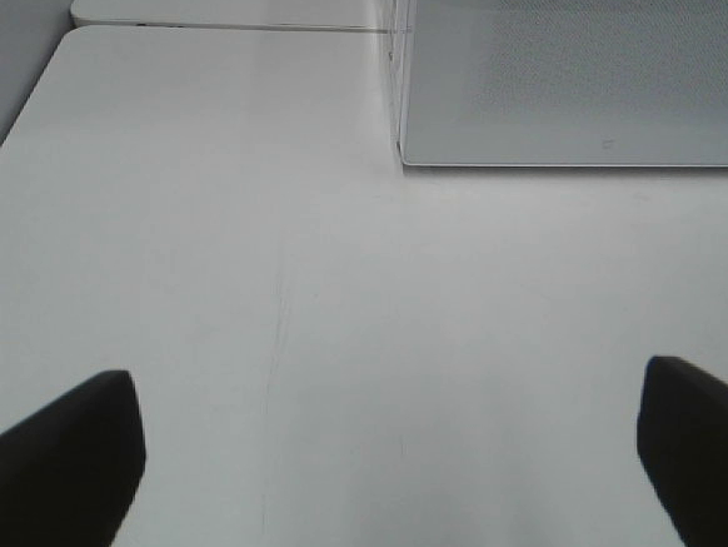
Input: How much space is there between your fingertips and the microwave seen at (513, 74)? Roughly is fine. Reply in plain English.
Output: The gap from the gripper tips to the microwave is around 42 centimetres.
